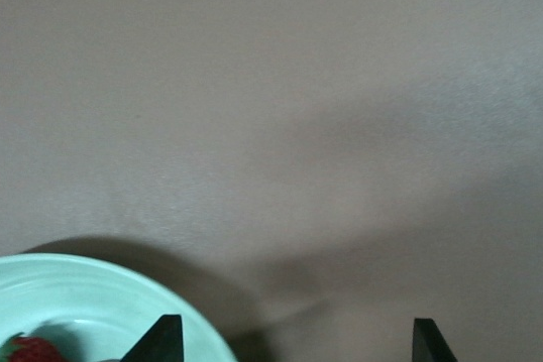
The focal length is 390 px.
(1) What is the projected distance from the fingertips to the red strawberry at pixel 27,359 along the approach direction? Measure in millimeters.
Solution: 12 mm
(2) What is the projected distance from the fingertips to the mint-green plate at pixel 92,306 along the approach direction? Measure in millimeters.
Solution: 31 mm
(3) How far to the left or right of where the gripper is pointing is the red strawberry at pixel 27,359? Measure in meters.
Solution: 0.125 m left
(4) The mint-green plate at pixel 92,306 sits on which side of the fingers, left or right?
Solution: left
